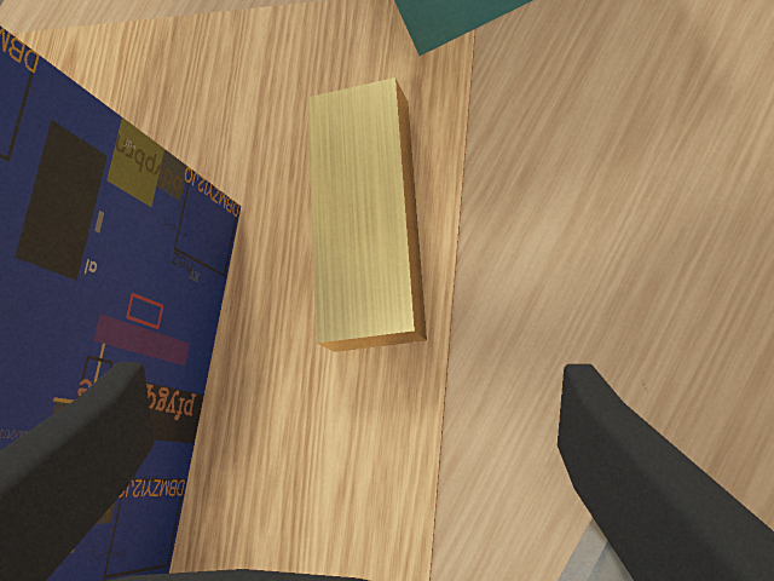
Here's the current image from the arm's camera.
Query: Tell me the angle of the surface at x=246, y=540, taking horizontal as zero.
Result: roughly 0°
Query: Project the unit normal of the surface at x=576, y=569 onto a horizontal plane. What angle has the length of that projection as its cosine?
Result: roughly 37°
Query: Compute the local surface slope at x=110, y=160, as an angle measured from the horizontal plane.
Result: roughly 90°
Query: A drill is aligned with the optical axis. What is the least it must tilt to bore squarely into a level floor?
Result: roughly 22°
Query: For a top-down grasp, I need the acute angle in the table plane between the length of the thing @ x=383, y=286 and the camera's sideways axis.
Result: roughly 86°
